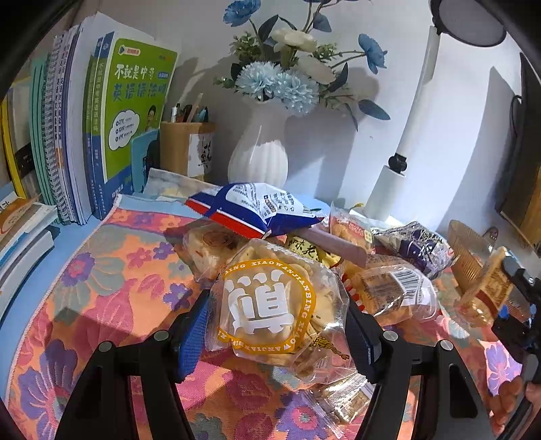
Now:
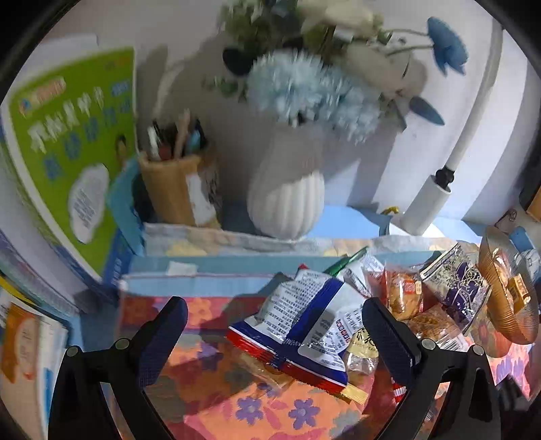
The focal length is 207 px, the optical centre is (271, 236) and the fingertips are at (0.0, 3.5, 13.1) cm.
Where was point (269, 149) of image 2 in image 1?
[248, 124]
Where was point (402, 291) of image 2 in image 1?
[347, 228]
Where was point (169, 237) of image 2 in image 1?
[165, 182]
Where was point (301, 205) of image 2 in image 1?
[265, 164]
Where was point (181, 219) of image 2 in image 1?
[177, 169]
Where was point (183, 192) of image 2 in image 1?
[185, 145]
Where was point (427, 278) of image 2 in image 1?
[379, 234]
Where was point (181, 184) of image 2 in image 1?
[185, 139]
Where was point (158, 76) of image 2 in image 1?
[188, 77]
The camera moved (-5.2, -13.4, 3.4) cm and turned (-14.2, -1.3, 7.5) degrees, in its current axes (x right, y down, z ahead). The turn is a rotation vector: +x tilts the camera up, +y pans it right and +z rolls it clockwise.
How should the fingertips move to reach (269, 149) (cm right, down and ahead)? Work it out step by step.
In image 1: (248, 124)
Lens distortion: too large to triangulate
Depth ≈ 18.9 cm
Right of the camera ≈ -0.2 cm
Down from the camera ≈ -8.5 cm
Offset = (right, down, depth) - fingertips = (-0.2, -8.5, 18.9) - (0.0, 3.5, 13.1) = (-0.2, -12.0, 5.8) cm
Between the fingers? no
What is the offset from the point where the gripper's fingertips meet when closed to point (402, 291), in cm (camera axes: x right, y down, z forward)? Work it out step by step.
In image 1: (347, 228)
Lens distortion: too large to triangulate
Depth ≈ 18.2 cm
Right of the camera ≈ 13.8 cm
Down from the camera ≈ 5.8 cm
Offset = (right, down, depth) - fingertips = (13.8, 5.8, 18.2) - (0.0, 3.5, 13.1) = (13.8, 2.3, 5.1) cm
Between the fingers? no
